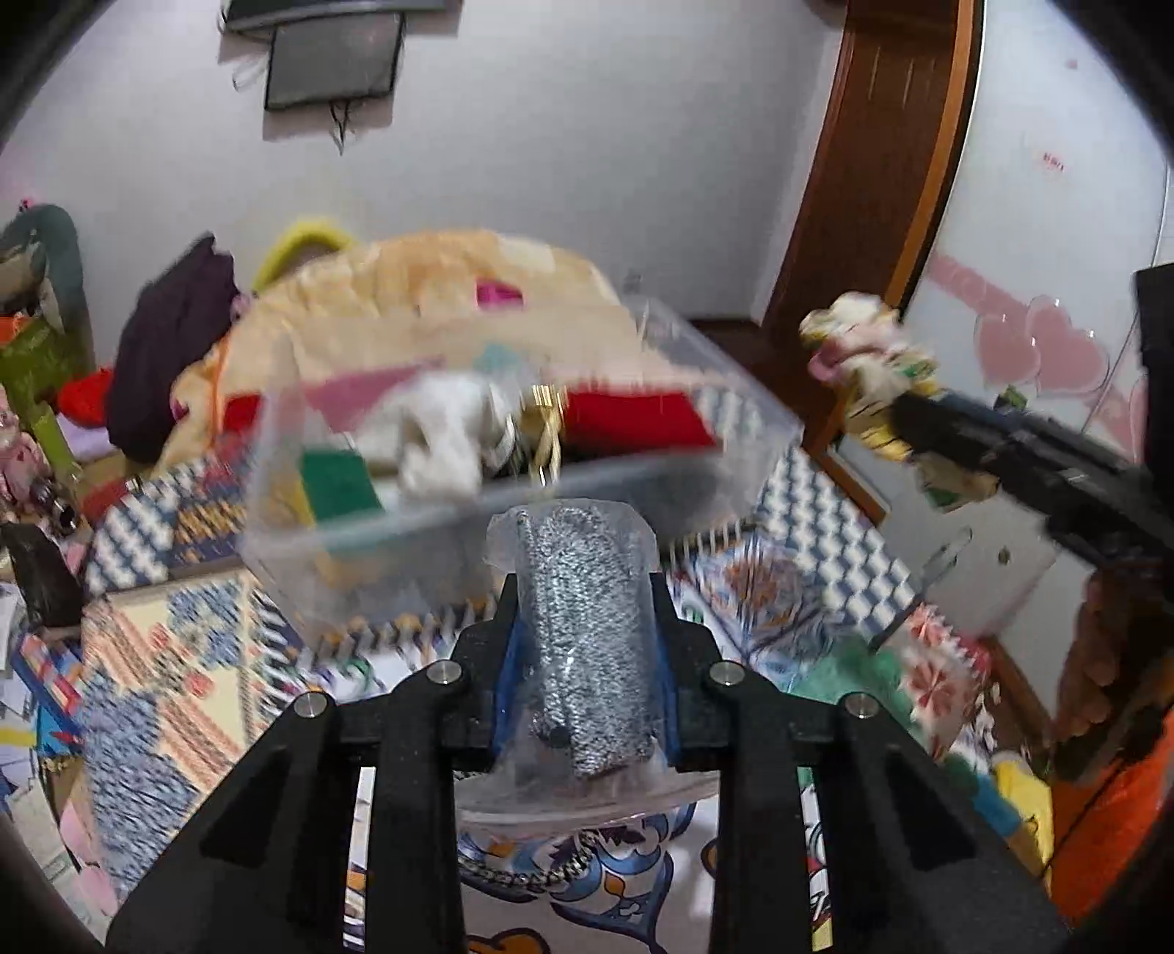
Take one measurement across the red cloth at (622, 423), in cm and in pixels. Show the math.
Real span ~ 6.3 cm
Opposite edges: (564, 423), (704, 423)
Span in pixels = 704 - 564 = 140 px
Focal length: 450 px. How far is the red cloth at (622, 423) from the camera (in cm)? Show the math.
Depth = focal length * real span / span in pixels = 450 * 6.3 / 140 = 20.2 cm
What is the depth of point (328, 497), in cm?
17.4
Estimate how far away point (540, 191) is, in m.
1.378
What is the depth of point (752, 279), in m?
2.141
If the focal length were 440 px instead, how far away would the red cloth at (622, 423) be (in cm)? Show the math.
Depth = focal length * real span / span in pixels = 440 * 6.3 / 140 = 19.8 cm
